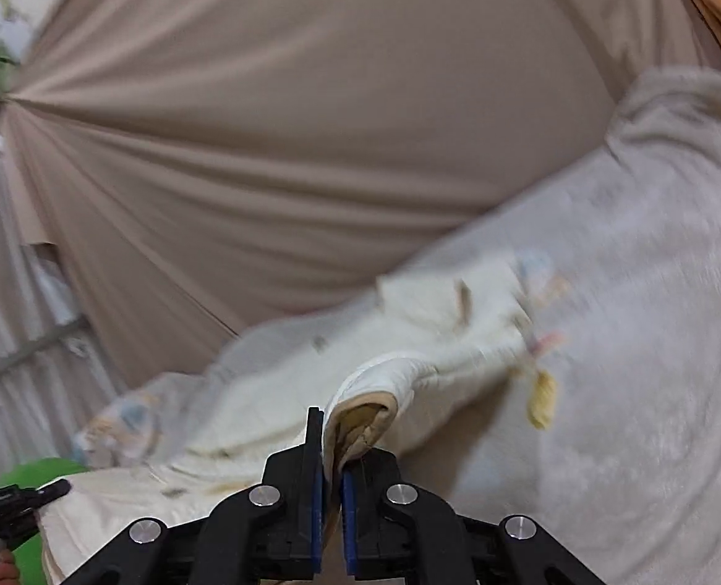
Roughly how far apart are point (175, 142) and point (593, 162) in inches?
30.51

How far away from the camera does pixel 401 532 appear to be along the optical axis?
0.068m

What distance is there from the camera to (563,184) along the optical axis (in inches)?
22.30

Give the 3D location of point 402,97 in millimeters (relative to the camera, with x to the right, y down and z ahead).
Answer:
(74, -321, 569)

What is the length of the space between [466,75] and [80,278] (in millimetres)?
977

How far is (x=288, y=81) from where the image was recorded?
1.872ft

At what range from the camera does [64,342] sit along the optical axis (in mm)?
750

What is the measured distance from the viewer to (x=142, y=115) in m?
0.619

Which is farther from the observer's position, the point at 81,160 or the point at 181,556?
the point at 81,160

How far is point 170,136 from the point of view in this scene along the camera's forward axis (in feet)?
2.147

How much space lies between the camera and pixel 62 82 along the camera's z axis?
1.904ft

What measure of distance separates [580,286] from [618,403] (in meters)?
0.186

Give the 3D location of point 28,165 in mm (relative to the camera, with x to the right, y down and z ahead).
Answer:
(-838, -358, 669)

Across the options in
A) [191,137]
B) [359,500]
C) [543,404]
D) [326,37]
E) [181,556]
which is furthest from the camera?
[191,137]

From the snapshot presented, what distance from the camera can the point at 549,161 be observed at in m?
0.592

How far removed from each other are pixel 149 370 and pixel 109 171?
54.2 cm

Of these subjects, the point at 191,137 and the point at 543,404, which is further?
the point at 191,137

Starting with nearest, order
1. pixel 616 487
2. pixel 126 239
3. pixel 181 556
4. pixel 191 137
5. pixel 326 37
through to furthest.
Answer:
pixel 181 556
pixel 616 487
pixel 326 37
pixel 191 137
pixel 126 239

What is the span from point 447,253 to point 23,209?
1.002 m

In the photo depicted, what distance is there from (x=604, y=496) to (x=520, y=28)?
64.8cm

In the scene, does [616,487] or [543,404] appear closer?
[616,487]

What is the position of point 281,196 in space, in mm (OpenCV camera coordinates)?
(-143, -180, 687)

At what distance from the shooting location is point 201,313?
2.840 feet
